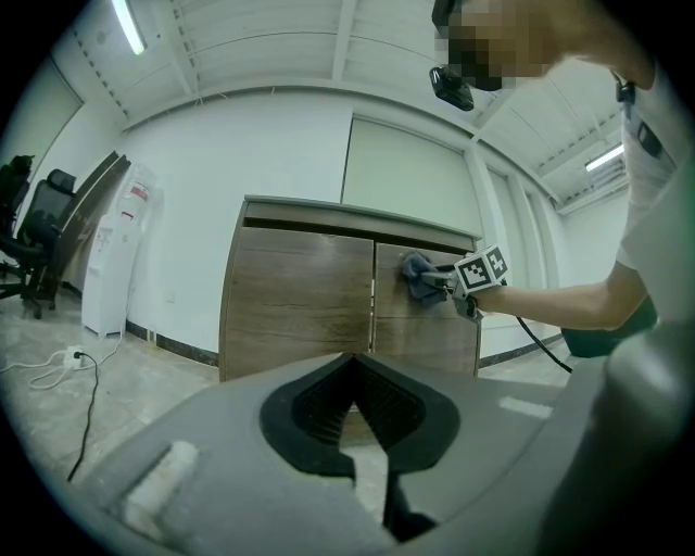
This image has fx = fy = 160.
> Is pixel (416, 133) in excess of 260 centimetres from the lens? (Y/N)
N.
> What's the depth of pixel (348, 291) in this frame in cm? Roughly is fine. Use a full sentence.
The camera is separated from pixel (348, 291) by 40 centimetres.
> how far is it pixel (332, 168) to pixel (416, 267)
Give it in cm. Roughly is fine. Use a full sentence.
As the crow flies, pixel (332, 168) to pixel (416, 267) is 104 centimetres.
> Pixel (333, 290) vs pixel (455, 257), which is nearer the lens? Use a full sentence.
In this photo, of pixel (333, 290) and pixel (455, 257), the one closer to the camera is pixel (333, 290).
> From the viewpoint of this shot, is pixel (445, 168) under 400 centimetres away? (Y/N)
Y.
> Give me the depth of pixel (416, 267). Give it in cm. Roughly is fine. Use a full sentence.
The camera is separated from pixel (416, 267) by 41 centimetres.
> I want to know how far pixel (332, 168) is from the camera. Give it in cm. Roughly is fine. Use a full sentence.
Relative to the camera, pixel (332, 168) sits at a depth of 106 centimetres.
